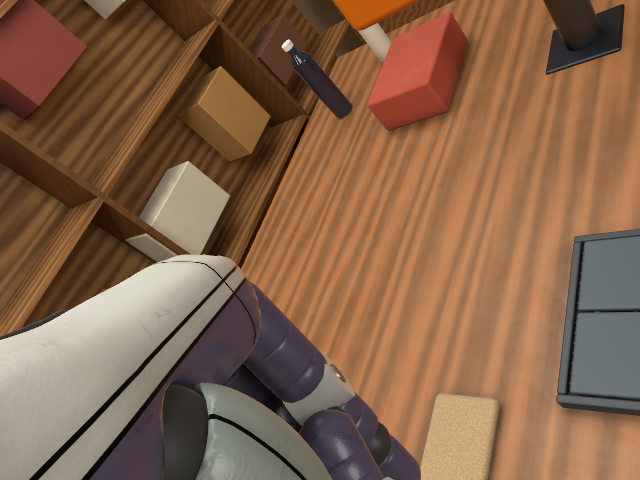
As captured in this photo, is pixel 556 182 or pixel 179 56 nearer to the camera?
pixel 556 182

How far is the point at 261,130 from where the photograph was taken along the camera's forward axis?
220.0cm

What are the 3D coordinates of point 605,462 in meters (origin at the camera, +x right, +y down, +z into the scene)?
(0.336, 0.262, 0.610)

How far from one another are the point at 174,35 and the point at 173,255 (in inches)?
38.97

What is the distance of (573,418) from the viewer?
66.0cm

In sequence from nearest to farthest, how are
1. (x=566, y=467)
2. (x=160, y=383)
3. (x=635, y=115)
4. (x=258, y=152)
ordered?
(x=160, y=383) < (x=566, y=467) < (x=635, y=115) < (x=258, y=152)

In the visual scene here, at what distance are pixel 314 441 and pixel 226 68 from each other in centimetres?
233.6

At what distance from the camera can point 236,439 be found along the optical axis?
0.079 meters

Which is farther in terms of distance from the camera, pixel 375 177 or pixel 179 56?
pixel 179 56

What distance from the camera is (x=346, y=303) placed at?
41.83 inches

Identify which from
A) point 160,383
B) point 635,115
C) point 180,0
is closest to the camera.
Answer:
point 160,383

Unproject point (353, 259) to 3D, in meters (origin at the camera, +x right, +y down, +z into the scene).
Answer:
(0.073, 0.043, 1.129)

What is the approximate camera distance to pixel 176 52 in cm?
219.0

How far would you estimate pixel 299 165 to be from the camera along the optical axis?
1547 millimetres

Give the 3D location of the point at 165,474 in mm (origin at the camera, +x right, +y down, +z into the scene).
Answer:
(-22, 33, 73)

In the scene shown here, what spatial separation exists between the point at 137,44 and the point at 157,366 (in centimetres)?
225.1

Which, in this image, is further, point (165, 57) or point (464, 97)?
point (165, 57)

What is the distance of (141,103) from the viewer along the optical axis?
204.7 centimetres

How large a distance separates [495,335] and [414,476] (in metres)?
0.694

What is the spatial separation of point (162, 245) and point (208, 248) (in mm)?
389

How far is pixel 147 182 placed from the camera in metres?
2.026

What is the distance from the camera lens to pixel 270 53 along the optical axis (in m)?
2.290

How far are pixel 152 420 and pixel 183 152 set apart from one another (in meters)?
2.192
